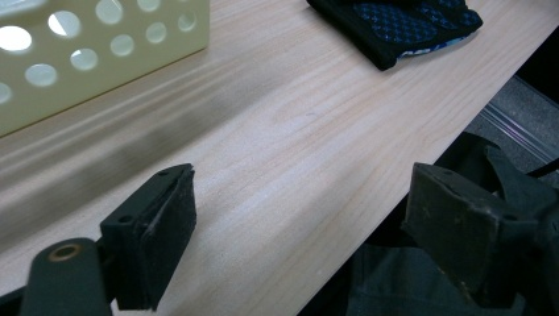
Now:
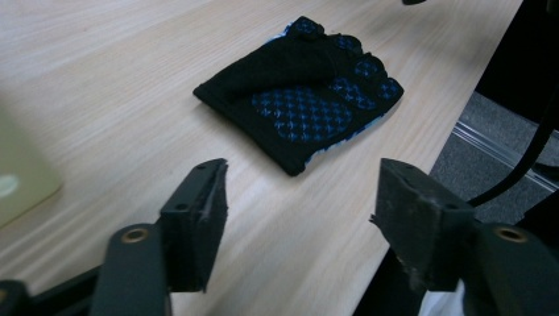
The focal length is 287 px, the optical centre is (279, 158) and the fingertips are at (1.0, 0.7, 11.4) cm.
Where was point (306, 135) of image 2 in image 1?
[398, 38]
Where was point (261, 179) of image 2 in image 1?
[358, 68]
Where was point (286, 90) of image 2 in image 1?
[381, 4]
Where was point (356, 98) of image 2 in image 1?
[440, 20]
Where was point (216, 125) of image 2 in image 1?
[320, 25]
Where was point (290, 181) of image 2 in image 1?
[381, 73]
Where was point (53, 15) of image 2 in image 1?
out of view
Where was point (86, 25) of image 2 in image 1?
out of view
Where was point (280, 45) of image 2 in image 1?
out of view
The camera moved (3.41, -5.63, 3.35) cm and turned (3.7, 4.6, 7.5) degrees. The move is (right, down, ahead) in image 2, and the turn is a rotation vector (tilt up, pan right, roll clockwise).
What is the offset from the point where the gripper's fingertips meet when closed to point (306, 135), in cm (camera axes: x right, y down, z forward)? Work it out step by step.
In image 1: (398, 38)
Lens distortion: small
Corrected for the turn = (398, 38) rotated by (-3.7, -4.6, -7.5) degrees = (355, 50)
Parallax in y = 50 - 135 = -85 px
Pixels from centre = 50 - 158 = -108 px
Depth = (focal length * move down - pixels from centre * move ahead) / parallax = (287 * (-5.63) - (-108) * 3.35) / (-85) = (-1615.81 - (-361.8)) / (-85) = -1254.01 / (-85) = 14.8 cm
Right of the camera = (x - centre x) * depth / focal length = (306 - 279) * 14.8 / 287 = 1.4 cm
Down from the camera = (y - centre y) * depth / focal length = (135 - 158) * 14.8 / 287 = -1.2 cm
From the fingertips = (right, down, depth) - fingertips = (1.4, -1.2, 14.8) - (1.0, 0.7, 11.4) = (0.4, -1.9, 3.4) cm
If I closed now, would that point be between the fingertips? no
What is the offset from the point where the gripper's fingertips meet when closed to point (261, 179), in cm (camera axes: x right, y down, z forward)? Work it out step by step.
In image 1: (358, 68)
Lens distortion: small
Corrected for the turn = (358, 68) rotated by (-3.7, -4.6, -7.5) degrees = (322, 82)
Parallax in y = 82 - 179 = -97 px
Pixels from centre = 82 - 158 = -76 px
Depth = (focal length * move down - pixels from centre * move ahead) / parallax = (287 * (-5.63) - (-76) * 3.35) / (-97) = (-1615.81 - (-254.6)) / (-97) = -1361.21 / (-97) = 14.0 cm
Right of the camera = (x - centre x) * depth / focal length = (261 - 279) * 14.0 / 287 = -0.9 cm
Down from the camera = (y - centre y) * depth / focal length = (179 - 158) * 14.0 / 287 = 1.0 cm
From the fingertips = (right, down, depth) - fingertips = (-0.9, 1.0, 14.0) - (1.0, 0.7, 11.4) = (-1.9, 0.3, 2.6) cm
If I closed now, would that point be between the fingertips? no
